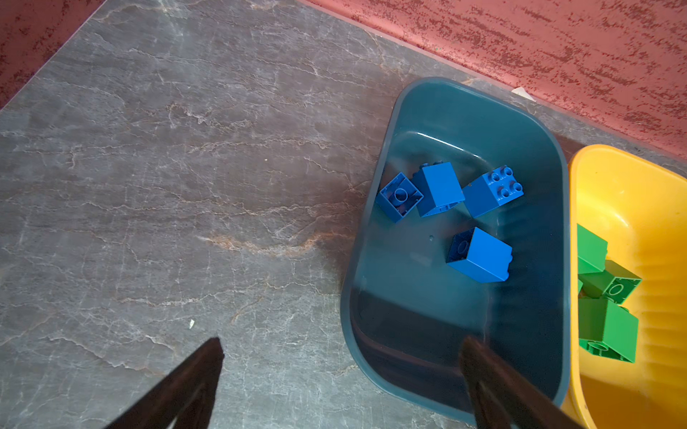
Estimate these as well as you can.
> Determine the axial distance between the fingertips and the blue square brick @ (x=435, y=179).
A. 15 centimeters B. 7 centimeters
A
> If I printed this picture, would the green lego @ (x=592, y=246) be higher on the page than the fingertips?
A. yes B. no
A
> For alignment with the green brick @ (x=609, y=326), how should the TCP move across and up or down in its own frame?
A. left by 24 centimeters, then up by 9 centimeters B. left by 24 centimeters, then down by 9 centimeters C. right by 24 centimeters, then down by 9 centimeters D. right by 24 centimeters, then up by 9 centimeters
C
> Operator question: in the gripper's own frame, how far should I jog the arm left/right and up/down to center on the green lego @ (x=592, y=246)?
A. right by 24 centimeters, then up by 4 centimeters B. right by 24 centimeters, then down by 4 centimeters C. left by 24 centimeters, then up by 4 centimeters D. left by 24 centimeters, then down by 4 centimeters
B
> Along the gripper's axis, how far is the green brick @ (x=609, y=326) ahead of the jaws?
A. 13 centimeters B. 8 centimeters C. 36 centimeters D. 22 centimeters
B
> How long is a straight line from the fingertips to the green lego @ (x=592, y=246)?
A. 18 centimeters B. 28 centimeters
B
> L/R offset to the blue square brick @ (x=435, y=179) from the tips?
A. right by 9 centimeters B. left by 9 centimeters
A
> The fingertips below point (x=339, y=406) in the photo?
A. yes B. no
B
